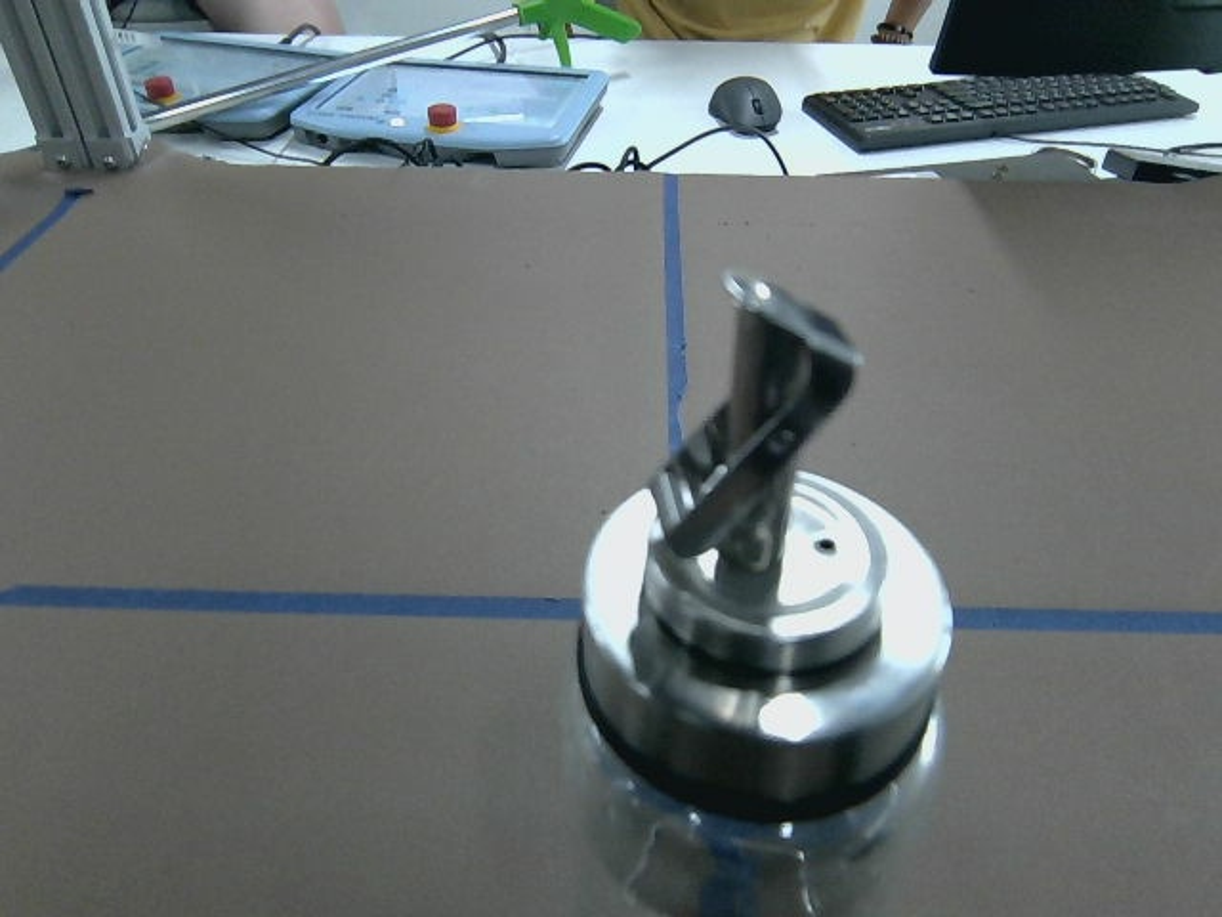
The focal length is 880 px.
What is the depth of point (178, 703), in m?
0.297
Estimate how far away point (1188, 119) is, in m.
1.000
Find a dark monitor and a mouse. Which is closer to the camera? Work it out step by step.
Dark monitor: pixel (990, 37), depth ≈ 68.1 cm
Mouse: pixel (745, 104), depth ≈ 96.1 cm
Compare the depths: 68.1 < 96.1
Closer to the camera: dark monitor
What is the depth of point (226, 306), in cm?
48.9
